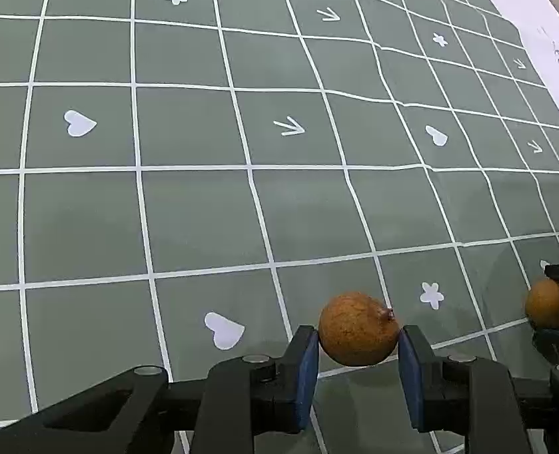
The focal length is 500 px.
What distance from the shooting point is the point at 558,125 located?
36.0 centimetres

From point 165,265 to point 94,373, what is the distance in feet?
0.165

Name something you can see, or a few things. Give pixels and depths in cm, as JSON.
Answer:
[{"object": "small round brown fruit", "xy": [360, 330], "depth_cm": 14.3}, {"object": "green checked tablecloth", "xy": [162, 122], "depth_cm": 21.7}]

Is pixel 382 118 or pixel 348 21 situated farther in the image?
pixel 348 21

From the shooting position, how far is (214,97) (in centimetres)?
23.5

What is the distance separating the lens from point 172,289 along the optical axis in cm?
18.4

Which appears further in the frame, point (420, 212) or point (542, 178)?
point (542, 178)

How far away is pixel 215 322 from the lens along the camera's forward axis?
0.601 feet

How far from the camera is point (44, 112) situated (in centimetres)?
19.7

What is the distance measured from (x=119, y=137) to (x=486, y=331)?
0.637ft

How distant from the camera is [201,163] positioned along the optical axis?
0.215 m

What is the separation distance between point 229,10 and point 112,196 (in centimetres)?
14.1

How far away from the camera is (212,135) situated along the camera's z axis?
0.224m

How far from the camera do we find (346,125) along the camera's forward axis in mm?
257

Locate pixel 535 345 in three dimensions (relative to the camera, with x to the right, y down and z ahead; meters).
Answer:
(0.133, 0.064, 0.233)

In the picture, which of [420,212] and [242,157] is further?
[420,212]

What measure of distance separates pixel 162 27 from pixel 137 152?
0.273 feet

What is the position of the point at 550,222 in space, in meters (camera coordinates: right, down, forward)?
(0.174, -0.003, 0.289)
